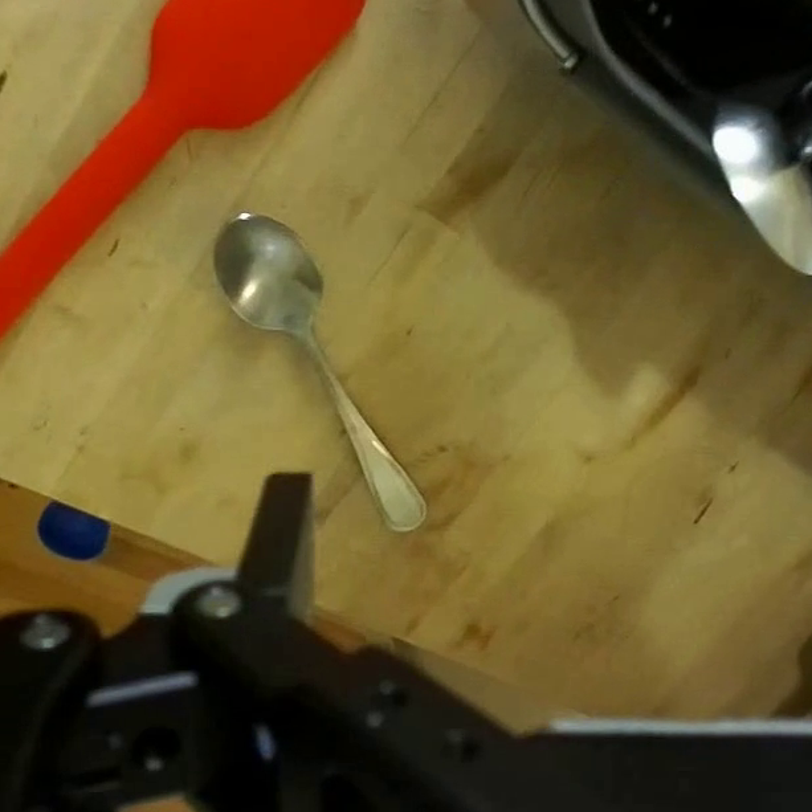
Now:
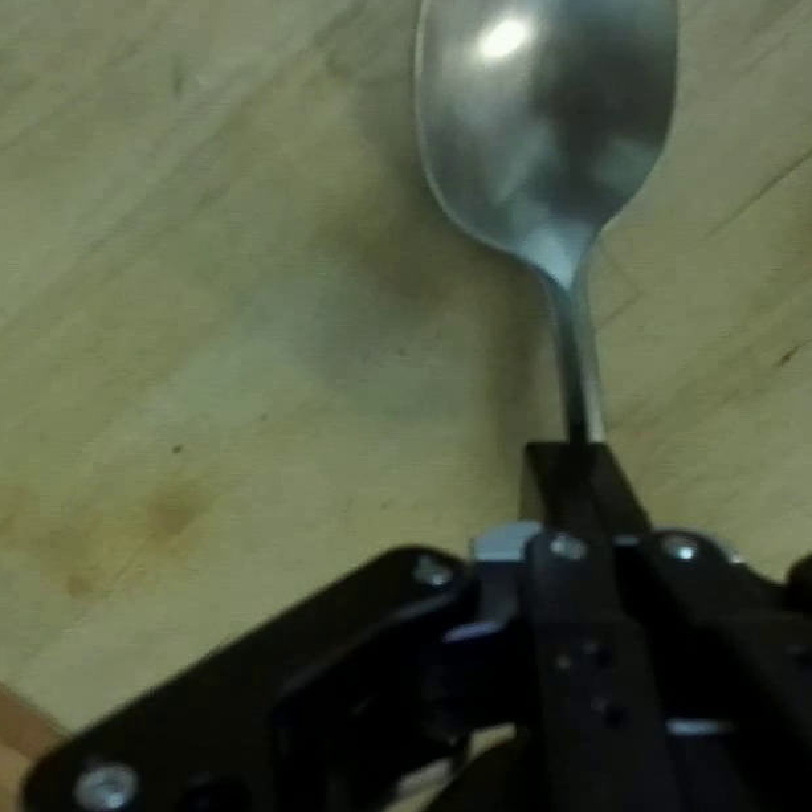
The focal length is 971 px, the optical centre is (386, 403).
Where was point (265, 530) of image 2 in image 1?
[223, 449]
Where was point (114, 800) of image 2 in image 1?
on the gripper
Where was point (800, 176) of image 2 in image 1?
[385, 268]
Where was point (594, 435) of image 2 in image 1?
[331, 385]
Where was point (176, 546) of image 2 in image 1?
[191, 463]
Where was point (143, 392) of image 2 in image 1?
[162, 411]
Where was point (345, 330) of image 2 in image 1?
[230, 369]
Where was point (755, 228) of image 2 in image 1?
[375, 290]
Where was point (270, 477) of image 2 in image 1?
[219, 429]
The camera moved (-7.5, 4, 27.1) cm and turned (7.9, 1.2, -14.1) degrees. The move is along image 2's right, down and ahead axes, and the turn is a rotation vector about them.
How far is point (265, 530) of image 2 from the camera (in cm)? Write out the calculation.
In image 1: (223, 449)
Lens distortion: small
With the camera's turn undone = (223, 449) rotated by (-7.9, -1.2, 14.1) degrees = (177, 539)
Parallax in x = 177 − 265 = -88 px
Pixels from centre = 177 − 386 = -209 px
Depth = (focal length × move right − pixels from centre × move ahead) / parallax = (971 × (-7.5) − (-209) × 27.1) / (-88) = (-7282.5 − (-5663.9)) / (-88) = -1618.6 / (-88) = 18.4 cm
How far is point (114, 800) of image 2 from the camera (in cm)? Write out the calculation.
In image 1: it moves with the camera, so can't triangulate
Depth by eye ≈ 8.4 cm
